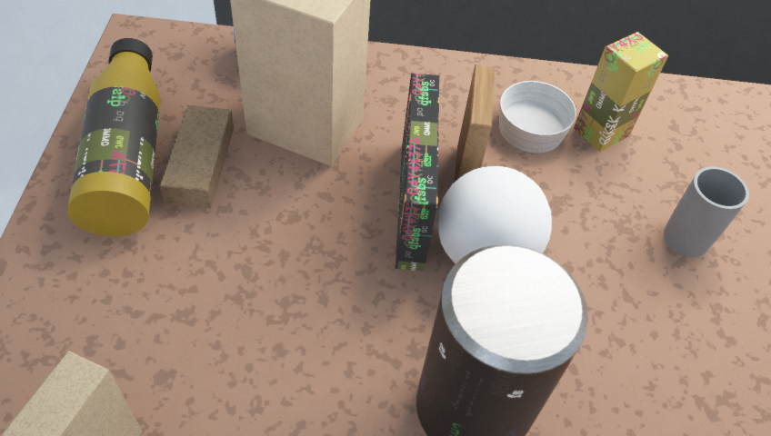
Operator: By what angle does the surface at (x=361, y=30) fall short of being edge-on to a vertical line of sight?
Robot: 0 deg
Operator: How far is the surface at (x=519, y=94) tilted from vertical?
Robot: 9 deg
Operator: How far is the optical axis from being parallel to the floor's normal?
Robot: 37 deg
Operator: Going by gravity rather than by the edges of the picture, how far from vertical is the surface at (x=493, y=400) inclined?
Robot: 0 deg
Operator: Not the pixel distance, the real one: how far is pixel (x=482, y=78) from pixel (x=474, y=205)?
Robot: 4 in
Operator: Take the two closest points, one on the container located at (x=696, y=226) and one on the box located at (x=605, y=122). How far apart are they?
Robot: 3 in
